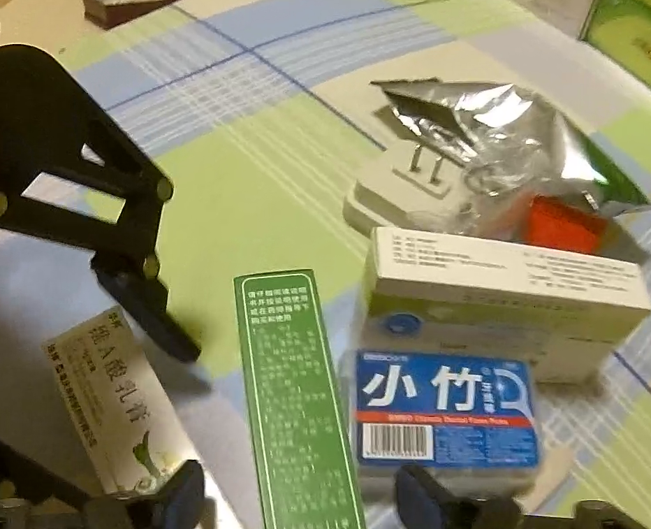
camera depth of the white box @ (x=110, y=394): 185 mm.
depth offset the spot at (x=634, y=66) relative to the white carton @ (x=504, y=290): 263 mm.
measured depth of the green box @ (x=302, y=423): 155 mm.
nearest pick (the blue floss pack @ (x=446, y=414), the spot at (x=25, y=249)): The blue floss pack @ (x=446, y=414).
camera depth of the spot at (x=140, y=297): 175 mm.
